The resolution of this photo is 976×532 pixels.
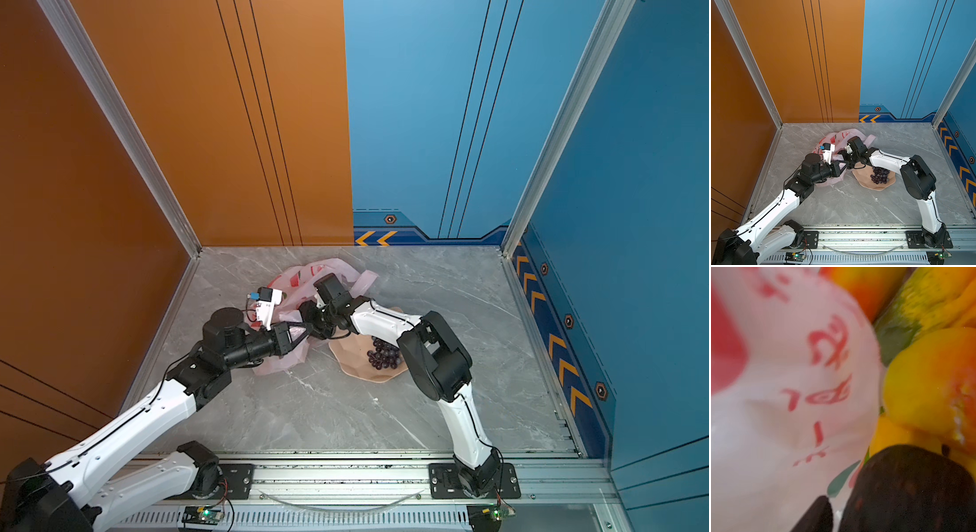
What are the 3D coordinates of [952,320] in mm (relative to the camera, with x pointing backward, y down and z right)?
(-100, -32, 47)

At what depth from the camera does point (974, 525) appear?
7.4 centimetres

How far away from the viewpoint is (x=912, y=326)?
11.9cm

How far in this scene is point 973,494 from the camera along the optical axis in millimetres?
79

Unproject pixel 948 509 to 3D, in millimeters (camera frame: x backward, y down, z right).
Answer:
(-74, 30, 31)

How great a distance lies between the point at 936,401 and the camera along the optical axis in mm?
86

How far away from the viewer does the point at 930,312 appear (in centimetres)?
10.8

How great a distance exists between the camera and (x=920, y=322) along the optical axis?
0.114 m

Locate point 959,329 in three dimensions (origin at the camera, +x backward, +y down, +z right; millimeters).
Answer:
(-87, -25, 44)

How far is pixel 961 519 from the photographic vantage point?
0.240 feet

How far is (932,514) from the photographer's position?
0.073 metres

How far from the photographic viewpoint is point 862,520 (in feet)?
0.258
